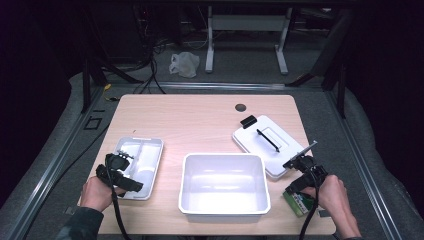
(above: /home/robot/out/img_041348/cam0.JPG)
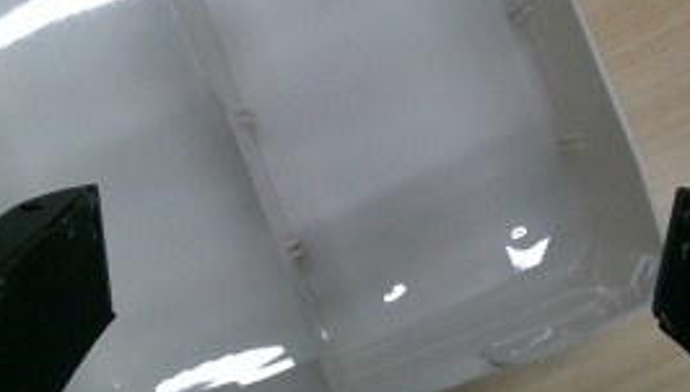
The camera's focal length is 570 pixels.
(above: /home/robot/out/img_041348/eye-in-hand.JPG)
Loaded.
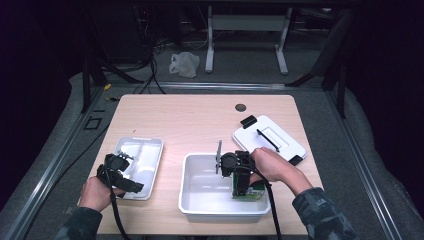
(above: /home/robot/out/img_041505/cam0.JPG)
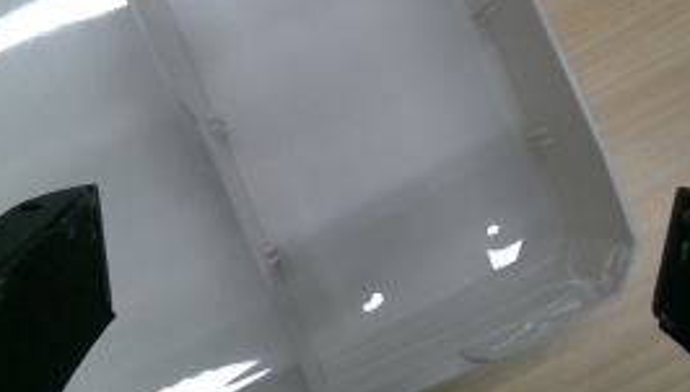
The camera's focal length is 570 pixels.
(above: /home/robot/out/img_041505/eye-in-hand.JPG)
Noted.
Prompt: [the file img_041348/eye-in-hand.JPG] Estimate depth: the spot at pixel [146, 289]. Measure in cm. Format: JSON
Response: {"answer_cm": 16}

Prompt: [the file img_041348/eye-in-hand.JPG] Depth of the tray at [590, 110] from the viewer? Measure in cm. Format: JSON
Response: {"answer_cm": 16}

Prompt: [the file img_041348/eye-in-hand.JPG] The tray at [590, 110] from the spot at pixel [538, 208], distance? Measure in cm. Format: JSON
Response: {"answer_cm": 3}

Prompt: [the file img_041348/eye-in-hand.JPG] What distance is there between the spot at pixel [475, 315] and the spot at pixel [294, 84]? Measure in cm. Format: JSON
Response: {"answer_cm": 8}

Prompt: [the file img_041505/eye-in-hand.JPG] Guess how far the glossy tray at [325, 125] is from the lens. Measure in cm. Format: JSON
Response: {"answer_cm": 16}

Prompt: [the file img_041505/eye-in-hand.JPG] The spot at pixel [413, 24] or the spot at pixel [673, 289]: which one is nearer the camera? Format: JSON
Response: {"answer": "spot at pixel [673, 289]"}

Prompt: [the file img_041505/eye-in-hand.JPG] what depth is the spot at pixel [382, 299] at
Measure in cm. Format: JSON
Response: {"answer_cm": 16}

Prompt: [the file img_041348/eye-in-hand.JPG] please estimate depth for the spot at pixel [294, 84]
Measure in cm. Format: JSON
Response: {"answer_cm": 16}

